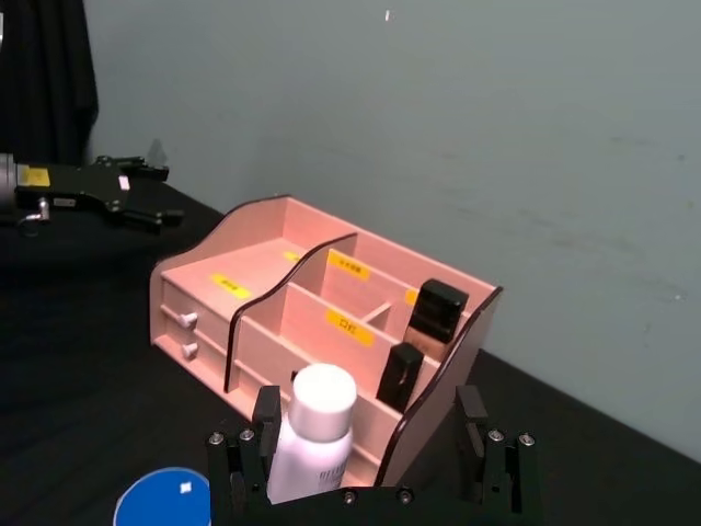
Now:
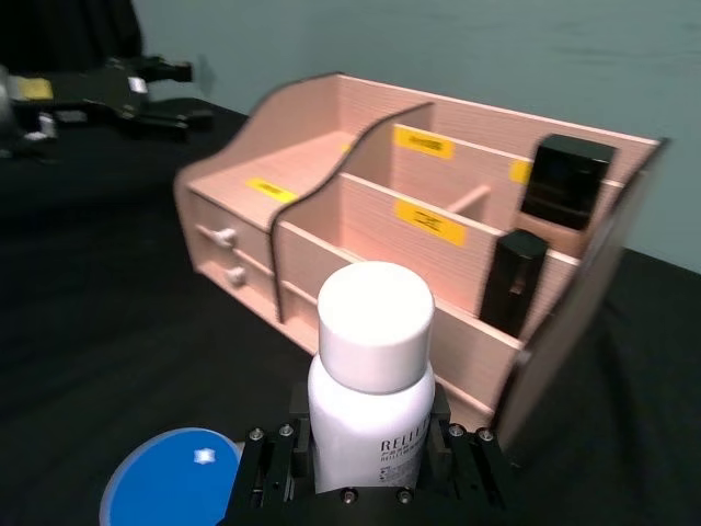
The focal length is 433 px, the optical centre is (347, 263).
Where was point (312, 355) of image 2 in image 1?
[250, 420]
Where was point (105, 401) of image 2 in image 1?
[75, 451]
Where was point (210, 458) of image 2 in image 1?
[190, 488]
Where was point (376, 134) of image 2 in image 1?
[315, 255]
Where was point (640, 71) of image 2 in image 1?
[494, 231]
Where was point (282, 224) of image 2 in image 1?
[242, 317]
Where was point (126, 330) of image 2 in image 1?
[89, 390]
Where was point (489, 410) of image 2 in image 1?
[378, 462]
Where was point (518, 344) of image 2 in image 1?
[401, 418]
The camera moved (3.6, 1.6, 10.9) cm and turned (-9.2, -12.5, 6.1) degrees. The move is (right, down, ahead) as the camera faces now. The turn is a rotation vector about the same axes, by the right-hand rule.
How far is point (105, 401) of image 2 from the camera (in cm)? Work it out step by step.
In image 1: (75, 451)
Lens distortion: small
Corrected for the turn = (75, 451) rotated by (9.2, 12.5, -6.1) degrees = (217, 378)
Disparity in x = 217 − 105 = 112 px
Pixels from centre = 217 − 347 = -130 px
Depth = (focal length × move right − pixels from centre × move ahead) ÷ disparity = (433 × 3.6 − (-130) × 10.9) ÷ 112 = (1558.8 − (-1417)) ÷ 112 = 2975.8 ÷ 112 = 26.6 cm
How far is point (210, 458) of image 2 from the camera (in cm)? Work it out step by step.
In image 1: (190, 488)
Lens distortion: small
Corrected for the turn = (190, 488) rotated by (9.2, 12.5, -6.1) degrees = (315, 407)
Disparity in x = 315 − 210 = 105 px
Pixels from centre = 315 − 347 = -32 px
Depth = (focal length × move right − pixels from centre × move ahead) ÷ disparity = (433 × 3.6 − (-32) × 10.9) ÷ 105 = (1558.8 − (-348.8)) ÷ 105 = 1907.6 ÷ 105 = 18.2 cm
